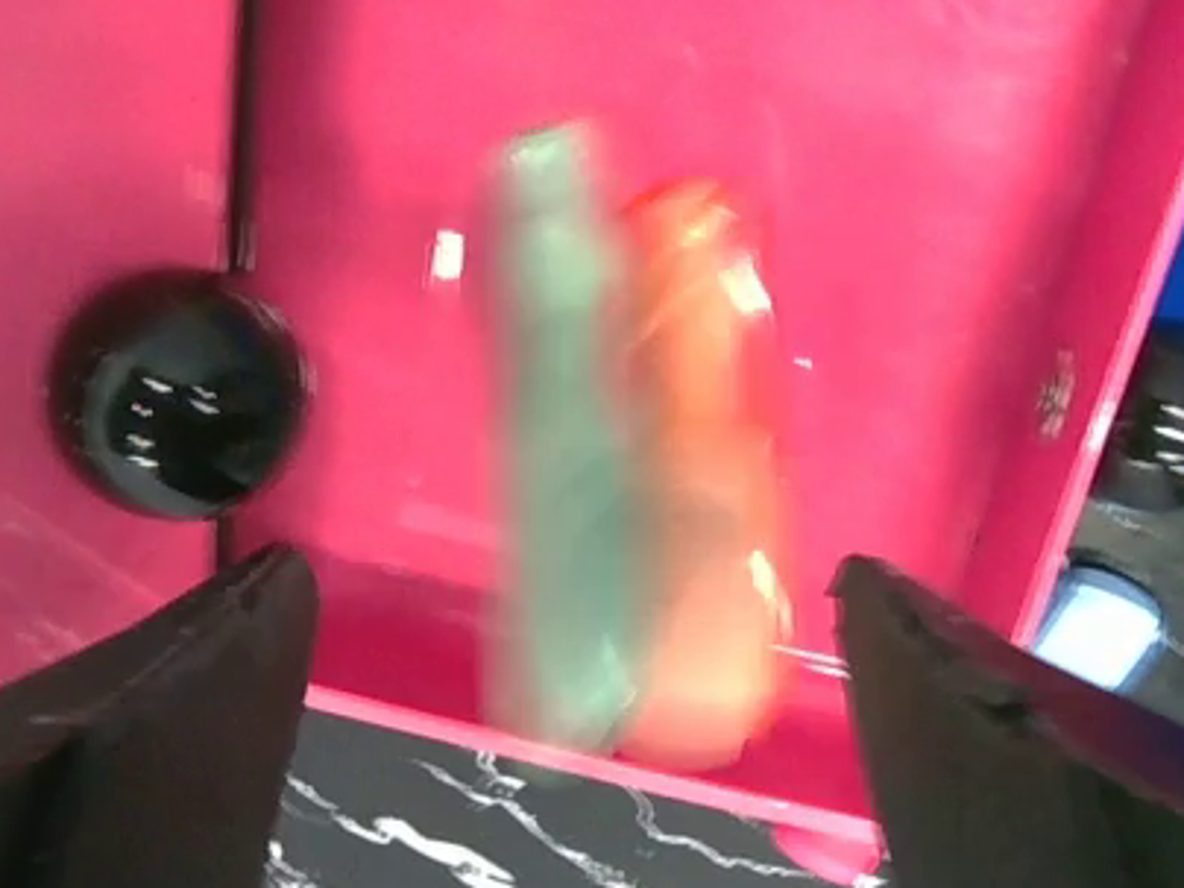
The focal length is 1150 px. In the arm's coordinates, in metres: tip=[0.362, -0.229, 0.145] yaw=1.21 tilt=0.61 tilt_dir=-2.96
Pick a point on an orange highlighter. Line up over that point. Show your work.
Orange highlighter: at (716, 613)
Going straight down, the gripper lands at: (688, 434)
Gap right in the image ≈ 0.005 m
Gap up in the image ≈ -0.037 m
Image right, in the arm's axes = (cos(yaw), sin(yaw)) = (cos(1.21), sin(1.21)) = (0.353, 0.936)
Image up, in the arm's axes = (-sin(yaw), cos(yaw)) = (-0.936, 0.353)
Move = gap right × image right + gap up × image up = 0.005 × (0.353, 0.936) + (-0.037) × (-0.936, 0.353) = (0.036, -0.008) m
New position = tip + move = (0.362, -0.229) + (0.036, -0.008) = (0.398, -0.237) m
Length of the move = √(0.036² + (-0.008)²) = 0.037 m
Already lined up (within 0.02 m)? 0.037 ≥ 0.02, so no
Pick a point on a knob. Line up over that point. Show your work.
Knob: at (183, 379)
Going straight down, the gripper lands at: (688, 434)
Gap right in the image ≈ -0.038 m
Gap up in the image ≈ 0.030 m
Image right, in the arm's axes = (cos(yaw), sin(yaw)) = (cos(1.21), sin(1.21)) = (0.353, 0.936)
Image up, in the arm's axes = (-sin(yaw), cos(yaw)) = (-0.936, 0.353)
Move = gap right × image right + gap up × image up = -0.038 × (0.353, 0.936) + 0.030 × (-0.936, 0.353) = (-0.041, -0.025) m
New position = tip + move = (0.362, -0.229) + (-0.041, -0.025) = (0.321, -0.254) m
Length of the move = √((-0.041)² + (-0.025)²) = 0.048 m
Already lined up (within 0.02 m)? 0.048 ≥ 0.02, so no
